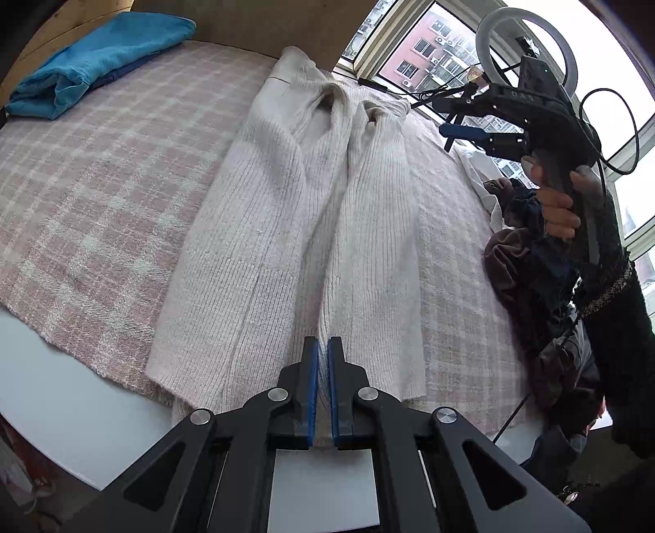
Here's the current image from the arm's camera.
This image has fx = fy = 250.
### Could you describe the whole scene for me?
A cream ribbed knit garment is spread out on a pinkish checked cloth over a white surface, with a folded blue cloth in the far left corner. A black two-jaw gripper reaches in from the bottom, and on the right a person's hand holds another black handheld device with cables. Windows behind them look out on a pink building.

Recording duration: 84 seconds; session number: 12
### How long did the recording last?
84 seconds

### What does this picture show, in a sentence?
A black gripper is positioned at the edge of a cream knit garment laid out on a checked cloth, while a person holds a second black device on the right.

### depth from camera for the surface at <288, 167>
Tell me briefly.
Maybe 164 mm.

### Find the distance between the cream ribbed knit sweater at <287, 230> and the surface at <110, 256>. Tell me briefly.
Around 120 mm, point to point.

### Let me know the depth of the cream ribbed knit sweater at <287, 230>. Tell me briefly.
147 mm, roughly.

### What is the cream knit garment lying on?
A pinkish checked cloth

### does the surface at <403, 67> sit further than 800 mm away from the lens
nope

